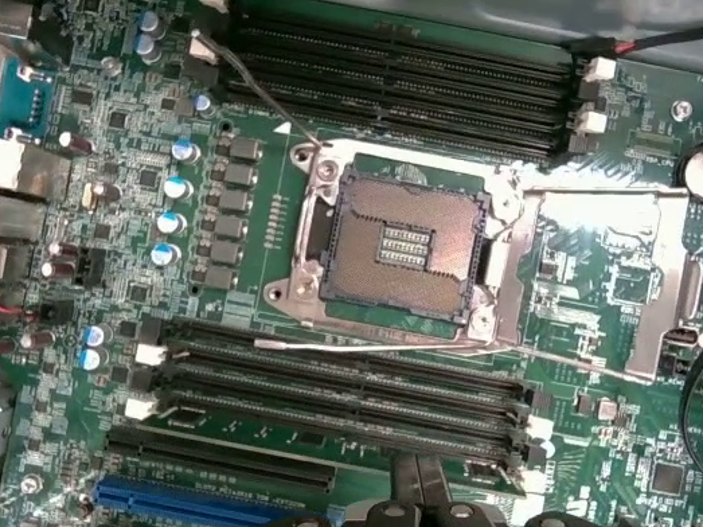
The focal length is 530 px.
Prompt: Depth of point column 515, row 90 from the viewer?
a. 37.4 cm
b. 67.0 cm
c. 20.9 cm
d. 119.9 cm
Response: c

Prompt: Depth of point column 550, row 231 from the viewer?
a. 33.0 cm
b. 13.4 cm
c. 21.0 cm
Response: c

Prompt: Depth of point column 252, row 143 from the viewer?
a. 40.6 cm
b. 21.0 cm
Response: b

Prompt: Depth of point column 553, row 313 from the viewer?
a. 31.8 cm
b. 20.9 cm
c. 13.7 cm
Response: b

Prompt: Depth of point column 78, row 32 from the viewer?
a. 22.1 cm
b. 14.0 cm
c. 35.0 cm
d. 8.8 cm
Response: a

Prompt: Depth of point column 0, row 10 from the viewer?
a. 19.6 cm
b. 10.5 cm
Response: a

